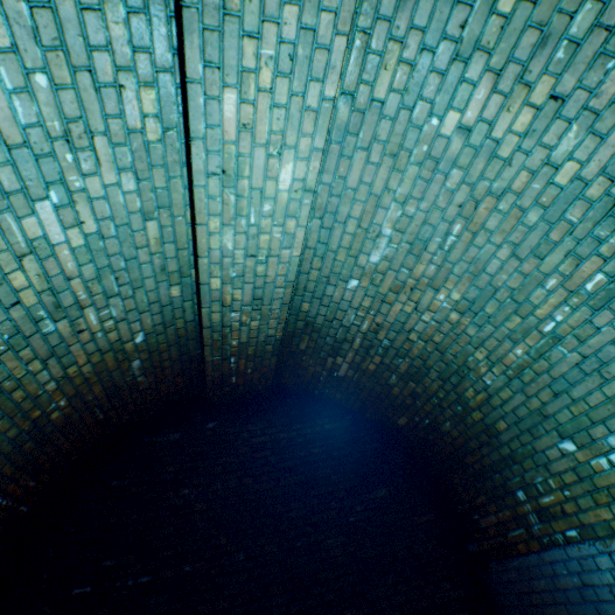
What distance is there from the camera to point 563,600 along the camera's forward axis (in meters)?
2.92

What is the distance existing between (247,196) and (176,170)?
1.52 ft

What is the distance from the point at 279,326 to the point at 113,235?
1.77m

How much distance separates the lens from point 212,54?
74.0 inches

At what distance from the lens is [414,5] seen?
6.22ft

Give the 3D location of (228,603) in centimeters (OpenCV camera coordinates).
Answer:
(-78, 293, 369)

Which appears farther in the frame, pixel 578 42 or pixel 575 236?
pixel 575 236

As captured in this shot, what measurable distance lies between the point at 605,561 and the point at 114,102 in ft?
14.1

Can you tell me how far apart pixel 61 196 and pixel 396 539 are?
14.7ft

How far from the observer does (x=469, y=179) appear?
2434mm

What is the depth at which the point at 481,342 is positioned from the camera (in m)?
3.14

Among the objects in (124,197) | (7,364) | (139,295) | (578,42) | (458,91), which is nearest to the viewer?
(578,42)

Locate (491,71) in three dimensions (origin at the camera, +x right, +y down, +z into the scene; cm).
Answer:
(101, -128, 201)

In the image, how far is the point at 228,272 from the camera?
309 cm

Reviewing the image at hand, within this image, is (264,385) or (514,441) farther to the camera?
(264,385)

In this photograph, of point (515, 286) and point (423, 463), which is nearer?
point (515, 286)

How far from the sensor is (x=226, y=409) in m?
4.93

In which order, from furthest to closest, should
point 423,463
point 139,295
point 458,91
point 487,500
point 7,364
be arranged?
point 423,463, point 487,500, point 139,295, point 7,364, point 458,91

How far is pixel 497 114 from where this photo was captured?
2.13 meters

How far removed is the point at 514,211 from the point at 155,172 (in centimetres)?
232

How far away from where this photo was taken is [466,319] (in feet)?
10.2

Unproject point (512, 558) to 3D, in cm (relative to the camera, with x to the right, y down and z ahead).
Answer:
(194, 236, 341)

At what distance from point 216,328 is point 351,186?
6.15 ft
